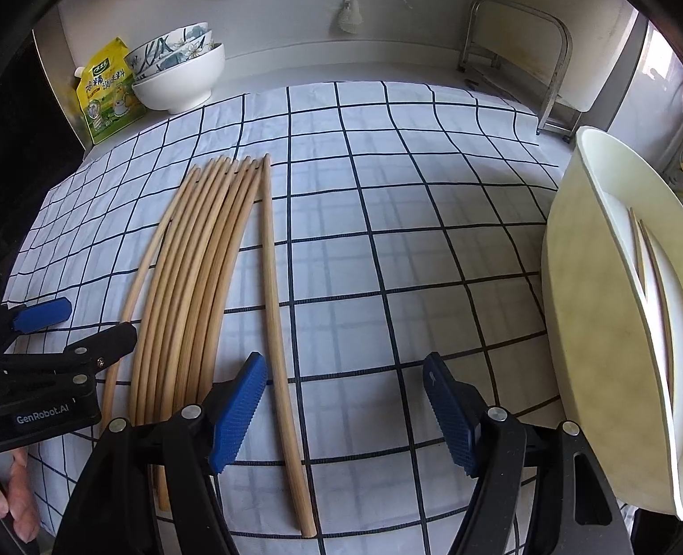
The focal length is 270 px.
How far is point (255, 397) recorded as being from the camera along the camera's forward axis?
3.93 inches

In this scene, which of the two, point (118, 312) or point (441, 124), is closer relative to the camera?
point (118, 312)

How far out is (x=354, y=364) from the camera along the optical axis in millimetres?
122

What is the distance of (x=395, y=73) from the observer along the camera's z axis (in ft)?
1.027

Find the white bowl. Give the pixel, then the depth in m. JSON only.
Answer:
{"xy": [183, 86], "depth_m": 0.233}

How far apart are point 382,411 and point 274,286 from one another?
8.2cm

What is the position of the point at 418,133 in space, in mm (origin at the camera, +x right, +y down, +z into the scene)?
(68, -131, 215)

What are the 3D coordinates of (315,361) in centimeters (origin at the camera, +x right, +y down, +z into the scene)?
(-1.2, 3.9, 12.3)

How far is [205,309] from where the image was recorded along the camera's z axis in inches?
5.20

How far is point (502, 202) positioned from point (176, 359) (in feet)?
0.765

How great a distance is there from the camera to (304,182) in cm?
18.2

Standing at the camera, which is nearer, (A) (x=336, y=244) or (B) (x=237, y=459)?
(B) (x=237, y=459)

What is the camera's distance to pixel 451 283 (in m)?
0.142

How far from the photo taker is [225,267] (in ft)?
0.475

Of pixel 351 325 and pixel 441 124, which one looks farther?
pixel 441 124

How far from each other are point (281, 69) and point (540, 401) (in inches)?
19.54

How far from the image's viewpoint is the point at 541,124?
0.747ft

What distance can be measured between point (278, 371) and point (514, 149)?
283 millimetres
